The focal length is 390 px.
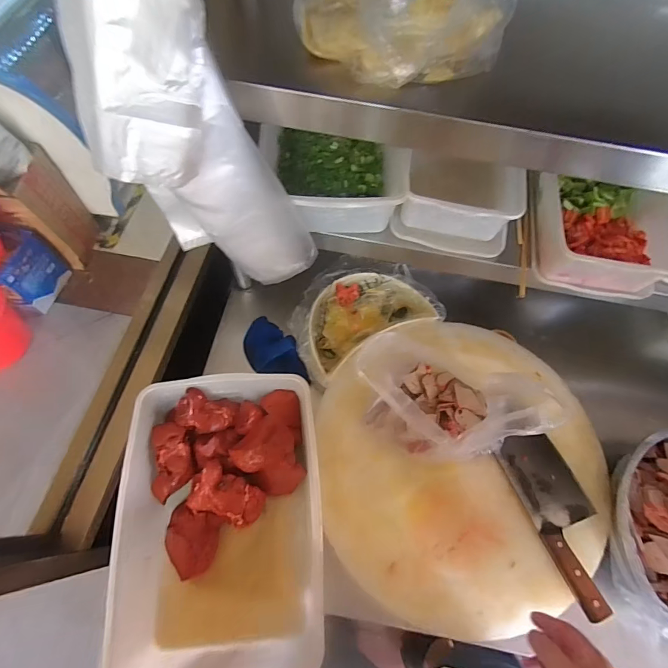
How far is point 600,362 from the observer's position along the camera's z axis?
780mm

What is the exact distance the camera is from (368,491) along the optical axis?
1.944 ft

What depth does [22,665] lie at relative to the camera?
4.067ft

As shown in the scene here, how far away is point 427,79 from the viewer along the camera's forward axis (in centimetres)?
41.4

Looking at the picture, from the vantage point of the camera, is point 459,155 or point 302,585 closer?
point 302,585

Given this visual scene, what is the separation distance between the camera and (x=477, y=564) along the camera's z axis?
566 millimetres

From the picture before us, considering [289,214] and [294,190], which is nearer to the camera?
[289,214]

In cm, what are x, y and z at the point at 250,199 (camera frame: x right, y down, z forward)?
(-9.8, -15.7, 45.8)

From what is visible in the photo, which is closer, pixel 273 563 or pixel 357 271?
pixel 273 563

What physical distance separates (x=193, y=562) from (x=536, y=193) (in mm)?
760

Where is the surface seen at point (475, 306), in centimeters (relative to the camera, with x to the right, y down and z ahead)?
(28.2, -5.4, 77.9)

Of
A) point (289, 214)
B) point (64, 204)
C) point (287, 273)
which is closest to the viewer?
point (289, 214)

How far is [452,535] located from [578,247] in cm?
45.9

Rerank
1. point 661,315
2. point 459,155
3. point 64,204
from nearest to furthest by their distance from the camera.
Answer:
point 661,315
point 459,155
point 64,204

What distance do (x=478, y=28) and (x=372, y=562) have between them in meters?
0.649

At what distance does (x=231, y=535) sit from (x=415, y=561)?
281 millimetres

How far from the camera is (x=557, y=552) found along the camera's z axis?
0.557 meters

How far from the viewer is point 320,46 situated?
1.358 feet

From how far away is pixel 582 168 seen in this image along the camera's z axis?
883 mm

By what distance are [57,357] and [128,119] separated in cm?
147.7

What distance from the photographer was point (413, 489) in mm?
599

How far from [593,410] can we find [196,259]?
81.0 centimetres

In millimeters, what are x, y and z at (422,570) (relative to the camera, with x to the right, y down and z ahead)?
(125, 334, 551)
